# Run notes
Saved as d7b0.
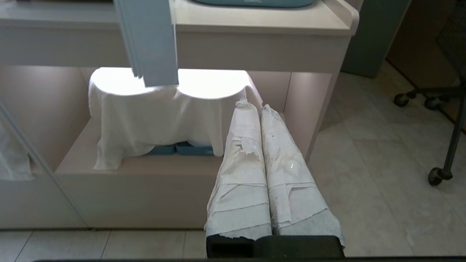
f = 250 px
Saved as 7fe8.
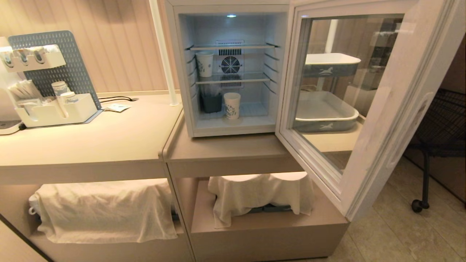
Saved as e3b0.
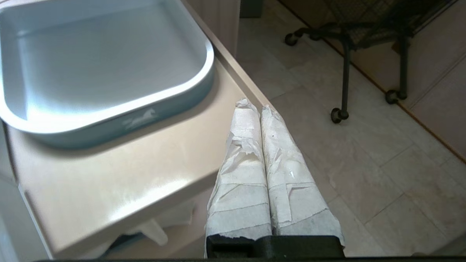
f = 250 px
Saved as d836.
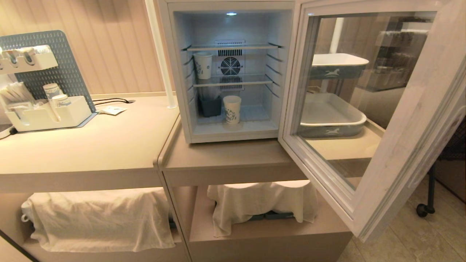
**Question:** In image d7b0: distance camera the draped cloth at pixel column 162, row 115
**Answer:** 78.1 centimeters

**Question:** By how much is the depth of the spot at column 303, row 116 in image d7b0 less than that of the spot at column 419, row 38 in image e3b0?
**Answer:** 61.8 centimeters

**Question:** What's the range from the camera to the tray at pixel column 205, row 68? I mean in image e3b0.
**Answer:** 43.8 centimeters

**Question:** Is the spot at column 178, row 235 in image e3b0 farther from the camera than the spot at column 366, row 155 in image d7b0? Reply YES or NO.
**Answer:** NO

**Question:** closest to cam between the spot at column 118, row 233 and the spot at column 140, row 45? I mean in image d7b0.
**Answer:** The spot at column 140, row 45

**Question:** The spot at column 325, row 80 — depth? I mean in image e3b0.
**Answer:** 177.6 centimeters

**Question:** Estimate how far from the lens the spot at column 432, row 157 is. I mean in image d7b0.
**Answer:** 146.6 centimeters

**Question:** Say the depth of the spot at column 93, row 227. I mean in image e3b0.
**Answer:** 34.0 centimeters

